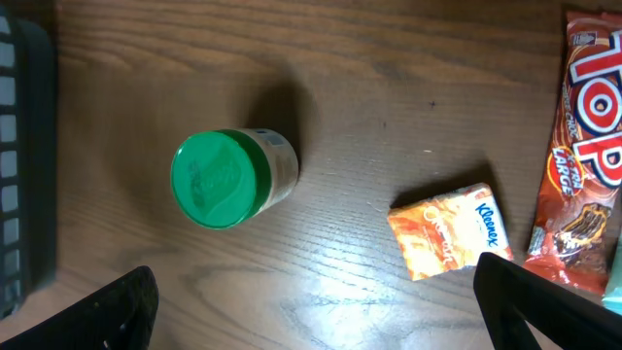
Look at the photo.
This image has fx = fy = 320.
**Shifting the orange Kleenex tissue pack which way, left or right in the camera view, would widen the horizontal gap between it and the red TOP candy bar?**
left

**To find the red TOP candy bar in the image after spotting the orange Kleenex tissue pack, should I look left or right?**
right

